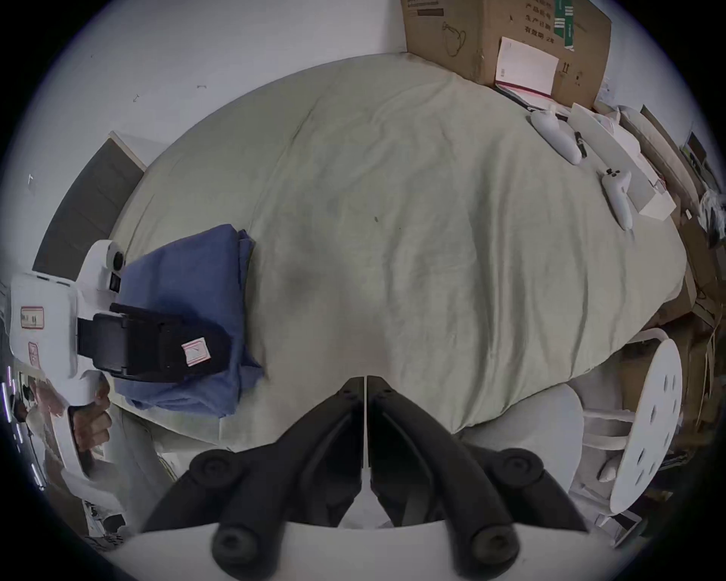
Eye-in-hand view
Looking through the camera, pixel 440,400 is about 5.2 inches away.
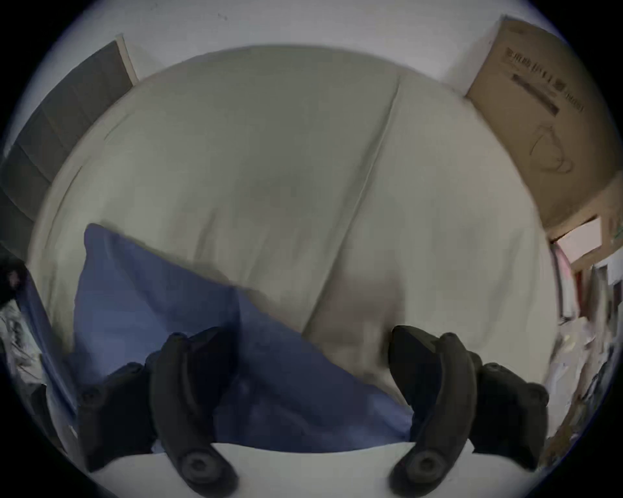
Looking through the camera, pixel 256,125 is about 4.8 inches away.
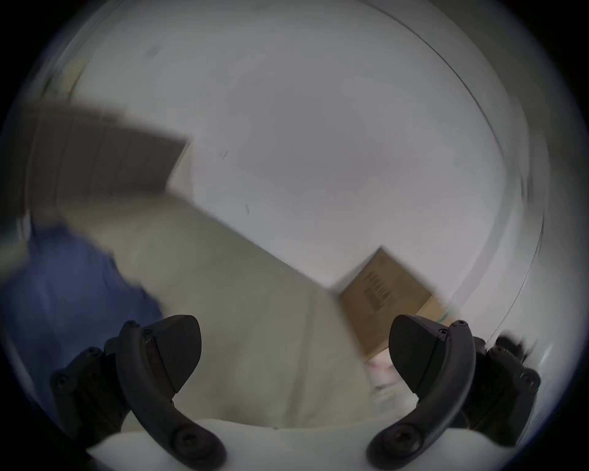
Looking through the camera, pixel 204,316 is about 16.3 inches away.
